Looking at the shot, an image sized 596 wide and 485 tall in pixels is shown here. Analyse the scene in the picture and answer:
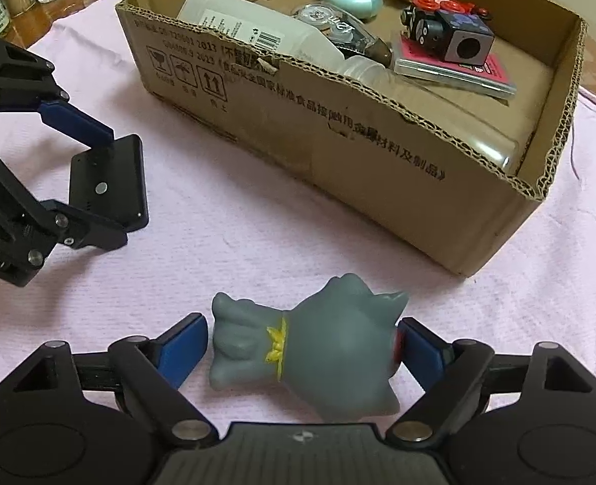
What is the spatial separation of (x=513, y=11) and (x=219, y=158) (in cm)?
27.3

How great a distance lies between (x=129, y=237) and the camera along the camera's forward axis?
0.191 metres

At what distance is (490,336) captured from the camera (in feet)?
0.537

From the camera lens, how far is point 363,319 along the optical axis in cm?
12.9

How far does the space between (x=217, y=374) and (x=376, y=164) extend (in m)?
0.104

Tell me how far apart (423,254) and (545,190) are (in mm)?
80

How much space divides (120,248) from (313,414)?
0.428ft

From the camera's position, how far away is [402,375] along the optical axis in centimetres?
15.8

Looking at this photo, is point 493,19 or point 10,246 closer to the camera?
point 10,246

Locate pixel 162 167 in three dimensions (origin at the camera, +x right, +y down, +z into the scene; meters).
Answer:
(-0.081, -0.044, 0.210)

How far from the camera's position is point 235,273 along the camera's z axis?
181 mm

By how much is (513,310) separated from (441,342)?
0.278ft

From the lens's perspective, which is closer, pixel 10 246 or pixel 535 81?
pixel 10 246

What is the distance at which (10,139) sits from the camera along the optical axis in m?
0.229

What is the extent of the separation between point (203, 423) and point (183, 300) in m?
0.117

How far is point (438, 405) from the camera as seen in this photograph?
0.069 meters

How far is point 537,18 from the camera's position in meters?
0.224

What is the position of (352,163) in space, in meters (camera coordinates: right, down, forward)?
(0.024, -0.034, 0.159)

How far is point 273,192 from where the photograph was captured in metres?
0.201

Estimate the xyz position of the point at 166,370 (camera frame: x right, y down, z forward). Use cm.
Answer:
(-4.2, 4.1, 10.9)

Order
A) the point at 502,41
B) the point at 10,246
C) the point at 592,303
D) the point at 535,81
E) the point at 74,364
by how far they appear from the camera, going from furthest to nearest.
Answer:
the point at 502,41 > the point at 535,81 > the point at 592,303 > the point at 10,246 > the point at 74,364

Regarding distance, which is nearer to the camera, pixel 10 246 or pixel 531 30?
pixel 10 246

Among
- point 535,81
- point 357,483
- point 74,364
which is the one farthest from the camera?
point 535,81
